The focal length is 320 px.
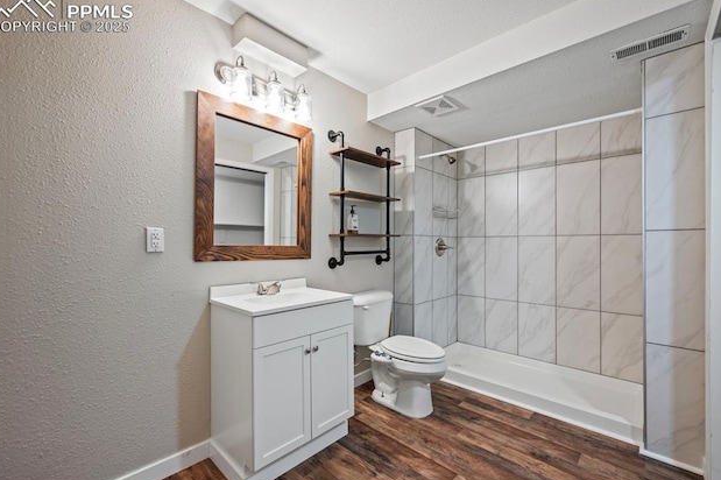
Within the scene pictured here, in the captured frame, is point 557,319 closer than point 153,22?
No

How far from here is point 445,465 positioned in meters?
1.62

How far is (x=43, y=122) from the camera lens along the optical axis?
122 cm

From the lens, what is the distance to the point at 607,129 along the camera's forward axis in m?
2.50

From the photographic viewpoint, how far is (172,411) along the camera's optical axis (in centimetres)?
155

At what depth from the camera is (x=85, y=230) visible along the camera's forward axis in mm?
1312

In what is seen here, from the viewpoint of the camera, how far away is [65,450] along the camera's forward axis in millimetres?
1280

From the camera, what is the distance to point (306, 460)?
5.42 ft

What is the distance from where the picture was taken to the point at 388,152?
8.50 ft

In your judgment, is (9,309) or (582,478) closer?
(9,309)

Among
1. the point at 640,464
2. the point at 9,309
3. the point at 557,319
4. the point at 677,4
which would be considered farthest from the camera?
the point at 557,319

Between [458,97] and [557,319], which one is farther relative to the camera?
[557,319]

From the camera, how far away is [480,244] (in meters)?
3.17

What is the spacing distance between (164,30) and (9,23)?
54cm

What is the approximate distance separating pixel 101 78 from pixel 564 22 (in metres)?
2.20

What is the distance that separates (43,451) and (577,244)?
11.2 ft

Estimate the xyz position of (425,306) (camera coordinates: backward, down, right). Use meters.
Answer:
(-2.82, 0.59, 0.58)

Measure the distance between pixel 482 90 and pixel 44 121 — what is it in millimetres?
2243

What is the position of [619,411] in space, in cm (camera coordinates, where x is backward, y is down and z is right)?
(-204, 110, 165)

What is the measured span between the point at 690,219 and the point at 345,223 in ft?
6.26

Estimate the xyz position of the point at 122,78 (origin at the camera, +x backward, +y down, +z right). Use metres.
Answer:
(-1.40, -0.71, -1.04)

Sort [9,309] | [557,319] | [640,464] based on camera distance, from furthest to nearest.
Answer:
[557,319] → [640,464] → [9,309]

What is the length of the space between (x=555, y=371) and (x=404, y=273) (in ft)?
4.91
